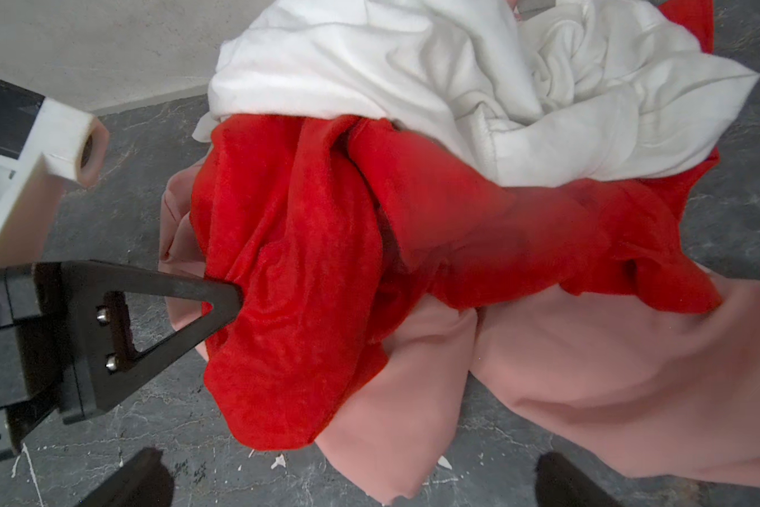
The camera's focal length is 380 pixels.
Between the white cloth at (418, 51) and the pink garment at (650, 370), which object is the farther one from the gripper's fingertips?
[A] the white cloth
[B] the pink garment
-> B
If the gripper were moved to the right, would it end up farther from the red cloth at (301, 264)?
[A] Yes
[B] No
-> A
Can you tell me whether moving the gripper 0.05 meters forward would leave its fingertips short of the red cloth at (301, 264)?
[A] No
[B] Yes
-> B
